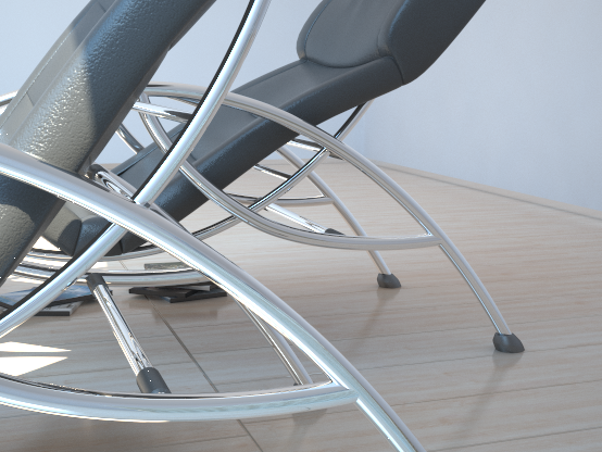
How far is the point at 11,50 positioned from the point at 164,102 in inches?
42.8

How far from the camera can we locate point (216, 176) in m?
2.16

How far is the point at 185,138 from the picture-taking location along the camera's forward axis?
1.16 metres

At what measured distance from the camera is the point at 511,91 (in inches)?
208

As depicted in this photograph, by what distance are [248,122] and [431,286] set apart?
3.18 feet

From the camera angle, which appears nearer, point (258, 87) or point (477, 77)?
point (258, 87)

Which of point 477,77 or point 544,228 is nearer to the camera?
point 544,228

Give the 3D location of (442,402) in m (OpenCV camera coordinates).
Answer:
(0.30, 0.37, 2.04)

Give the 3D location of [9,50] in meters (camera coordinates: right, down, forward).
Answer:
(-1.97, -1.18, 6.53)

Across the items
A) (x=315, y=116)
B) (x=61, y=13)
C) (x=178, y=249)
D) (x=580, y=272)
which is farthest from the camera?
(x=61, y=13)

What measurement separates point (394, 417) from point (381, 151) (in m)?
5.93

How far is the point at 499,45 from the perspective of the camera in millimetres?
5388

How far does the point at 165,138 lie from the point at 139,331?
725 mm

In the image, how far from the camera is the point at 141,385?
3.99 feet

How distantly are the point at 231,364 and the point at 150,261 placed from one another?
132cm

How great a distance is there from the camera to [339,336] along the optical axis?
8.37ft

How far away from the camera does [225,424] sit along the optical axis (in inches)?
75.8

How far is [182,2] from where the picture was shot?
112cm

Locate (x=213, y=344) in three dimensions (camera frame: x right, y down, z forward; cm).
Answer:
(-22, 30, 248)

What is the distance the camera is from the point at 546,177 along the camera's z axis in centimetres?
500

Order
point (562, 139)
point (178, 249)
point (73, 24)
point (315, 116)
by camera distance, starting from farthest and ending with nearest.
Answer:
point (562, 139) > point (315, 116) > point (73, 24) > point (178, 249)

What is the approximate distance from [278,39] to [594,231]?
11.6ft

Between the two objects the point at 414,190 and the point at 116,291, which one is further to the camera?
the point at 414,190
